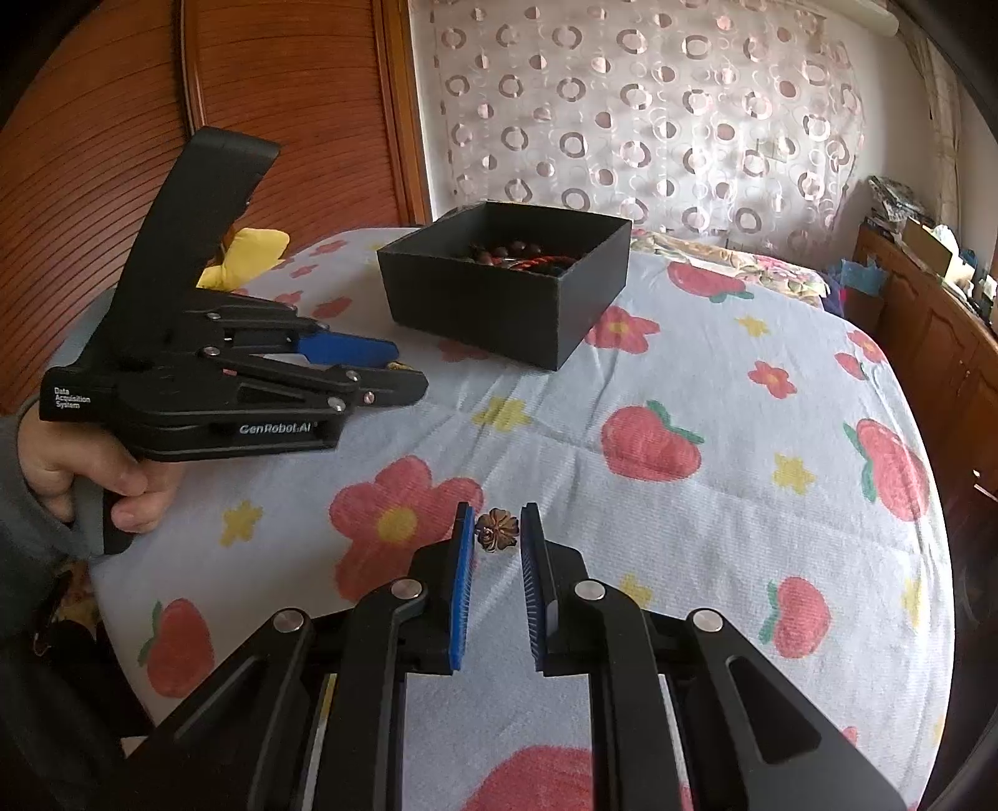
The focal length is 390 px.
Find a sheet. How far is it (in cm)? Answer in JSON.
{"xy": [725, 448], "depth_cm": 16.1}
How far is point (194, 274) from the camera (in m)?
0.084
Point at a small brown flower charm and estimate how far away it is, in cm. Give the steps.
Position in the image: (497, 530)
Endpoints: (492, 509), (502, 549)
Size in the image = sqrt((502 - 492)**2 + (549 - 509)**2) = 41 px
True size ~ 1.4 cm
Depth = focal length * true size / size in the image = 390 * 1.4 / 41 = 13.3 cm
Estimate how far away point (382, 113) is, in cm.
93.8
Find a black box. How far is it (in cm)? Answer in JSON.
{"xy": [524, 316], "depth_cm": 19.2}
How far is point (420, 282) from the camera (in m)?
0.217
